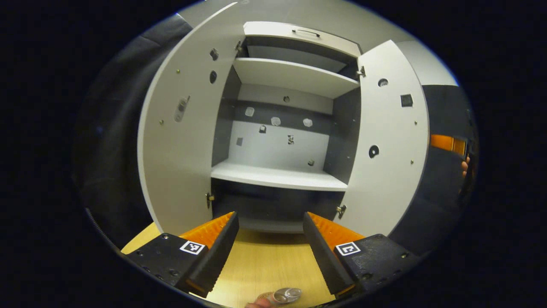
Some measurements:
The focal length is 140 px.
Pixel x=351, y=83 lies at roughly 39 centimeters from the camera.
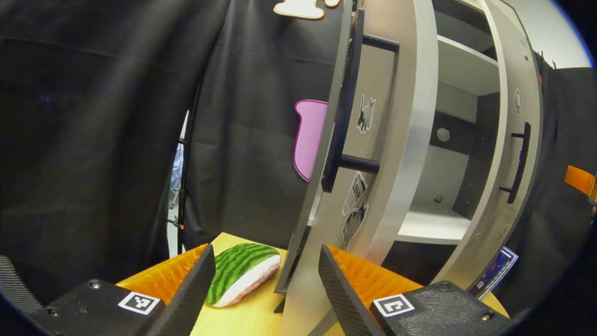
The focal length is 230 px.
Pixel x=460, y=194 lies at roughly 58 centimeters from the camera.
